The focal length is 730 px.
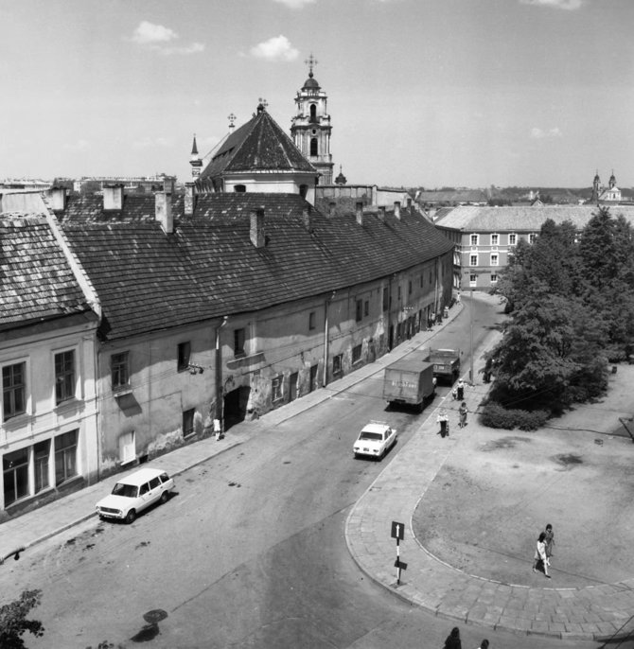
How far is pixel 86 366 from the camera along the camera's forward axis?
86.7 ft

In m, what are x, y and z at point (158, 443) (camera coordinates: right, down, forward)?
(-6.50, 4.87, 30.06)

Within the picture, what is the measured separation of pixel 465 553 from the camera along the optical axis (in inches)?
874

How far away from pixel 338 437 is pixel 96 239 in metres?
13.7

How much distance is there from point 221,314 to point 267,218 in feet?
39.6

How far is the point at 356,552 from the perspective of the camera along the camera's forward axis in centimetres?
2230

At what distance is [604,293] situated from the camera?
49.1 meters

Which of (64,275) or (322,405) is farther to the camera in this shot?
(322,405)

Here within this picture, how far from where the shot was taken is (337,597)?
64.6 ft

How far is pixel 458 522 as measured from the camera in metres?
24.5

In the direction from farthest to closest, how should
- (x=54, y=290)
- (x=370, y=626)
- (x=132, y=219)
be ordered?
(x=132, y=219)
(x=54, y=290)
(x=370, y=626)

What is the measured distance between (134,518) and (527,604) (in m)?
12.8

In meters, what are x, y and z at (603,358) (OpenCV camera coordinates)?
(15.31, 1.80, 39.22)

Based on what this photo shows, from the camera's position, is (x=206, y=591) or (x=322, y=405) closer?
(x=206, y=591)

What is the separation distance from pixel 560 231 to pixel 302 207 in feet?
96.7

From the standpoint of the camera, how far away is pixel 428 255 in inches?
2445

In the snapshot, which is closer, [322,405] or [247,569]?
[247,569]

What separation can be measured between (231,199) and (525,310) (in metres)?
25.3

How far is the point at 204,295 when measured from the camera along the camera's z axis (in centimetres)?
3281

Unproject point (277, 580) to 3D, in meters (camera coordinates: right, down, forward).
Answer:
(-1.10, 7.14, 20.47)

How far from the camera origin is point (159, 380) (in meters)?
29.7

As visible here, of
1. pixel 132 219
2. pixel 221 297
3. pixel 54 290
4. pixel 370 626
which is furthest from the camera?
pixel 132 219

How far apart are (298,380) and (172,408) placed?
396 inches
